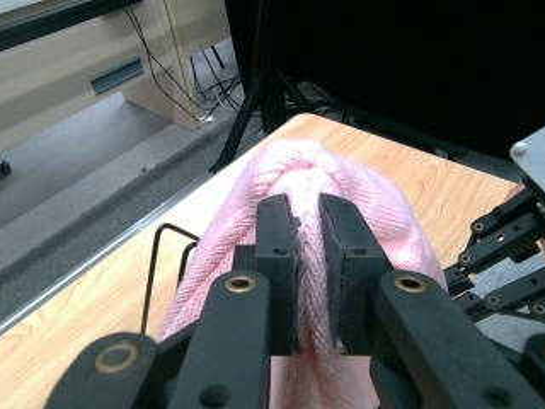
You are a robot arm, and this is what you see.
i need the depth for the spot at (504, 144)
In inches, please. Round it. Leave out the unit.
49
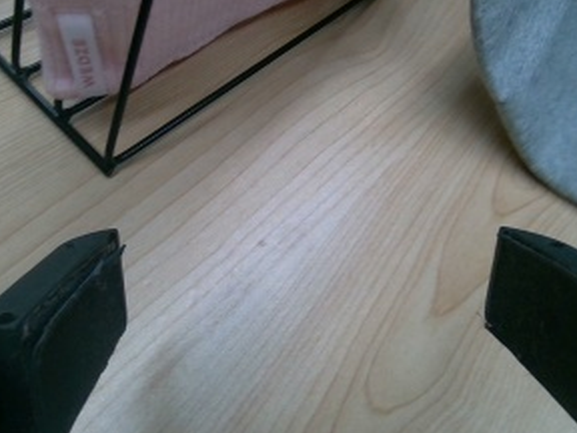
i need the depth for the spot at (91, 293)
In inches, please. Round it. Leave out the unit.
3
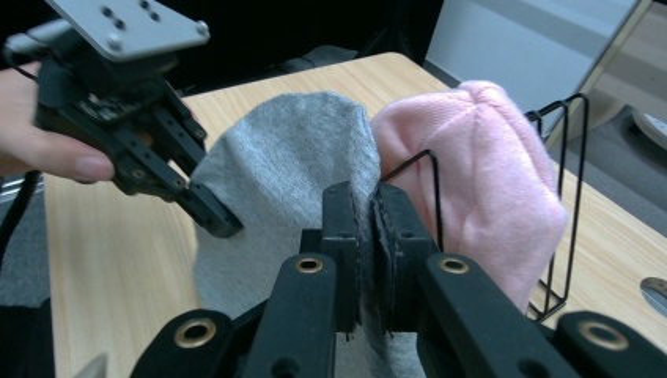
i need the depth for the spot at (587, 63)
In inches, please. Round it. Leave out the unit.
46
